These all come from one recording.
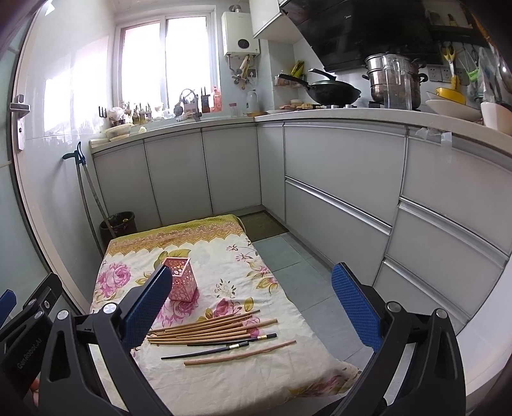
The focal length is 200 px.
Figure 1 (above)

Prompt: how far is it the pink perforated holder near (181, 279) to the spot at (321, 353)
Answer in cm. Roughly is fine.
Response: About 36cm

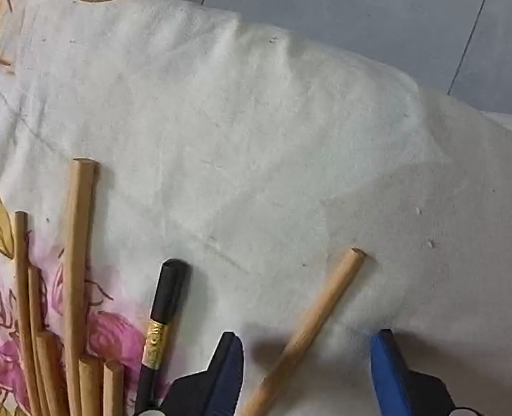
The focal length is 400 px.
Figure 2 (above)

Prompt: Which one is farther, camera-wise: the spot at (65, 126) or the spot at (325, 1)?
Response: The spot at (325, 1)

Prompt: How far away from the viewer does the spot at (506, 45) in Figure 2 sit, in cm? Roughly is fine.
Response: About 36cm

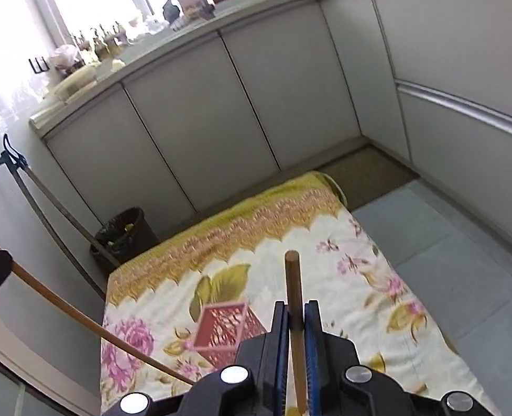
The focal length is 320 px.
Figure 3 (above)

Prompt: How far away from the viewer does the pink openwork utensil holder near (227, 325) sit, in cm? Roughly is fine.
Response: About 46cm

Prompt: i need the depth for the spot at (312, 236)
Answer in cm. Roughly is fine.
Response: About 62cm

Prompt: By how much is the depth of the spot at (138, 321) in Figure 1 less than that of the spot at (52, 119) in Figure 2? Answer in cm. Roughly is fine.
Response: 7cm

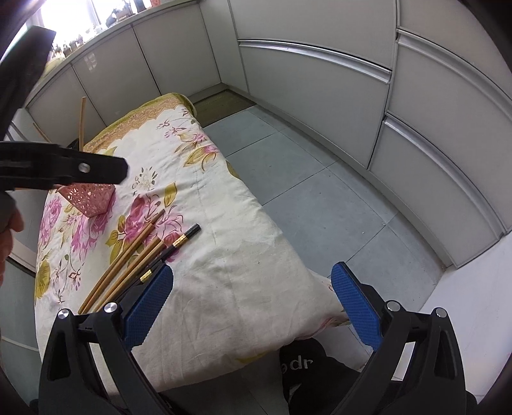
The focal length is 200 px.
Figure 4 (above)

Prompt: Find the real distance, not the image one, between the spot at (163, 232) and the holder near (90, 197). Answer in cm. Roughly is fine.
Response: About 18cm

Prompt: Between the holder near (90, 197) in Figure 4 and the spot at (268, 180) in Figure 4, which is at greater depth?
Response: The spot at (268, 180) in Figure 4

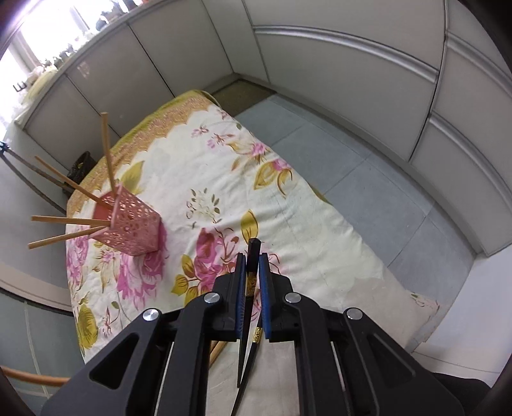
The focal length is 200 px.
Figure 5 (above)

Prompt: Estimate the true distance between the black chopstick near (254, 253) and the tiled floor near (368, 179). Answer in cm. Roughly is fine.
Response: About 61cm

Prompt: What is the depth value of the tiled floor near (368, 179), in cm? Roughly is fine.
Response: About 57cm

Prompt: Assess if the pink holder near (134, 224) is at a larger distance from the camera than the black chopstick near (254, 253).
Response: Yes

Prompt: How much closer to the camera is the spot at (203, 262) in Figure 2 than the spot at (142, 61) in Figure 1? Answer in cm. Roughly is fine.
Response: 122cm

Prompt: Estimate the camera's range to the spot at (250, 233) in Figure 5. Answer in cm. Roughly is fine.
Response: About 26cm

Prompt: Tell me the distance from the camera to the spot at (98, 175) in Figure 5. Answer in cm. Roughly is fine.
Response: About 46cm

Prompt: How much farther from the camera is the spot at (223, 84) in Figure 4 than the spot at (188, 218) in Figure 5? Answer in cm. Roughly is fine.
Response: 86cm

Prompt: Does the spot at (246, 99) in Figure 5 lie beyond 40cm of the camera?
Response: Yes

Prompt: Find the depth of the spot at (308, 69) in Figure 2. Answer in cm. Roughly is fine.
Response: About 11cm

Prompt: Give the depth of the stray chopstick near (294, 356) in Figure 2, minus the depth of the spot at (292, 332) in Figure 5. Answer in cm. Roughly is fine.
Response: 5cm

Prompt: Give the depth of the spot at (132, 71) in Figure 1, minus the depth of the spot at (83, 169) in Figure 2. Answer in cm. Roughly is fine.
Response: 121cm

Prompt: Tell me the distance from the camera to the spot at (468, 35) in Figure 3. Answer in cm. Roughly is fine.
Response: About 50cm

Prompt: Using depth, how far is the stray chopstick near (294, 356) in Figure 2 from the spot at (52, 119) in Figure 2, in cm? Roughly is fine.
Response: About 12cm

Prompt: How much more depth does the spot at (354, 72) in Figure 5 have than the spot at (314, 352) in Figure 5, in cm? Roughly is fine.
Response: About 36cm

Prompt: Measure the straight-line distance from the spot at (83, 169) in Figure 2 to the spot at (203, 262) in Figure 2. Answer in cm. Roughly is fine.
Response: About 5cm

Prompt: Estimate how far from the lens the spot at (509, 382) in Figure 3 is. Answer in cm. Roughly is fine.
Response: About 45cm

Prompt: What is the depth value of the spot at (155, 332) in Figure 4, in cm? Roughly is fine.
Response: About 18cm

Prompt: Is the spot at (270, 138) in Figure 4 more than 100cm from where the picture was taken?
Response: No

